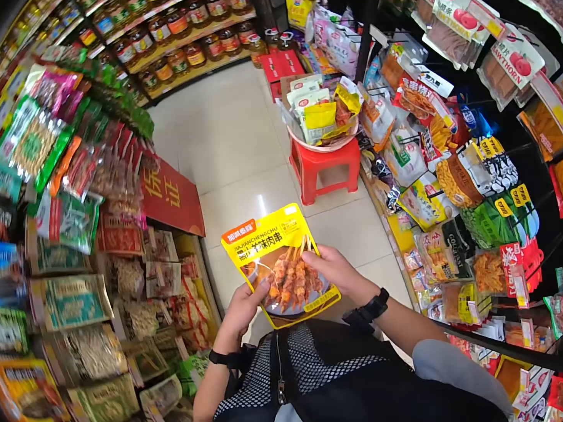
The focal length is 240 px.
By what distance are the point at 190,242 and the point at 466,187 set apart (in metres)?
1.356

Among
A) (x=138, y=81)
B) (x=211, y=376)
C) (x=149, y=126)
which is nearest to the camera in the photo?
(x=211, y=376)

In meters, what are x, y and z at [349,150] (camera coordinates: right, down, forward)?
(0.318, -0.288, 1.060)

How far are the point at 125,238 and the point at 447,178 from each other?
3.786 ft

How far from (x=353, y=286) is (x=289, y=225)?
173 mm

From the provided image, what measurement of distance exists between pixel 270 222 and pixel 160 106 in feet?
7.478

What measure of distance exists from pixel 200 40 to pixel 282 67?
82.3 centimetres

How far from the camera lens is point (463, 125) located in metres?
0.487

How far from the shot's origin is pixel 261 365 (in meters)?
0.305

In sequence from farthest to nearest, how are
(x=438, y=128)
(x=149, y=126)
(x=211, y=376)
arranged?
(x=149, y=126)
(x=438, y=128)
(x=211, y=376)

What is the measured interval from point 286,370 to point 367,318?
21.6 centimetres

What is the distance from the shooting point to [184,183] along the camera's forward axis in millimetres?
1430

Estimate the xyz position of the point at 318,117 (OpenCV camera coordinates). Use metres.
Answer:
(0.148, -0.394, 0.934)

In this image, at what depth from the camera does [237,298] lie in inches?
17.34

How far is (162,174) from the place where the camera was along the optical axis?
1.173m

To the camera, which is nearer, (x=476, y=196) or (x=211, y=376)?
(x=211, y=376)

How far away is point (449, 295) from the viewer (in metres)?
0.789

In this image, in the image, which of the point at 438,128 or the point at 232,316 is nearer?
the point at 232,316

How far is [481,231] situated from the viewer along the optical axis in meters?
0.526

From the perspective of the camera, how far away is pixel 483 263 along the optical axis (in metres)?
0.558

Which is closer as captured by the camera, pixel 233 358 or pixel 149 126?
pixel 233 358

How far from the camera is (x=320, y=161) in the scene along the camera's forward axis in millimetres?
1090

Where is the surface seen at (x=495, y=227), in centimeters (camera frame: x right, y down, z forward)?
(58.9, 4.1, 45.7)
